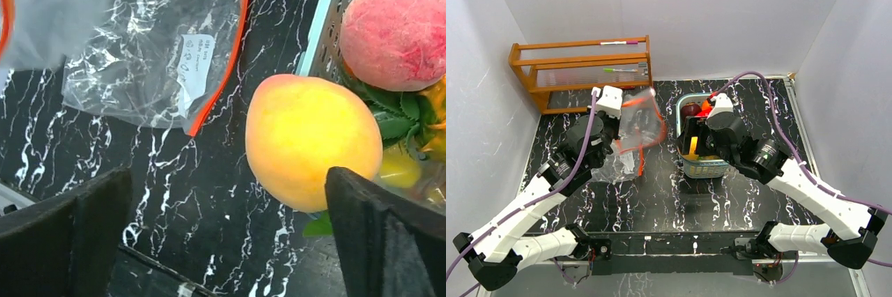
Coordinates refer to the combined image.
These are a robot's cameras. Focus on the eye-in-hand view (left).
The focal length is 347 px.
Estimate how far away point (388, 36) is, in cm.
18.7
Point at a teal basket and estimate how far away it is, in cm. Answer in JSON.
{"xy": [331, 8], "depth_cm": 26.8}
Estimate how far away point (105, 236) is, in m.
0.12
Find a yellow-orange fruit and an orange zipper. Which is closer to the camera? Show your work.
Yellow-orange fruit: at (313, 141), depth ≈ 18.1 cm
Orange zipper: at (232, 59), depth ≈ 46.2 cm
Compare the depths: 18.1 < 46.2
Answer: yellow-orange fruit
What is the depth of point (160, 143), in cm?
49.8
